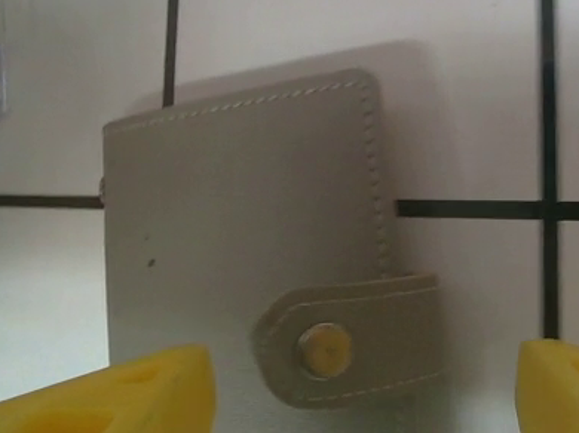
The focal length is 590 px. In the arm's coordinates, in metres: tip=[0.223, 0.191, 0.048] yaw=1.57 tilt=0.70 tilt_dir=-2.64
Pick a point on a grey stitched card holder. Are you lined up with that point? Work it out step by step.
Grey stitched card holder: pixel (248, 199)
Going straight down, the gripper lands at: (407, 348)
Gap right in the picture ≈ -0.036 m
Gap up in the picture ≈ 0.031 m
Picture right, in the arm's axes = (cos(yaw), sin(yaw)) = (cos(1.57), sin(1.57)) = (0.001, 1.000)
Picture up, in the arm's axes = (-sin(yaw), cos(yaw)) = (-1.000, 0.001)
Move = gap right · picture right + gap up · picture up = -0.036 · (0.001, 1.000) + 0.031 · (-1.000, 0.001) = (-0.031, -0.036) m
Goal = tip + move = (0.223, 0.191) + (-0.031, -0.036) = (0.192, 0.155) m
Distance to move = √((-0.031)² + (-0.036)²) = 0.048 m
Lined up (within 0.02 m)? 0.048 ≥ 0.02, so no
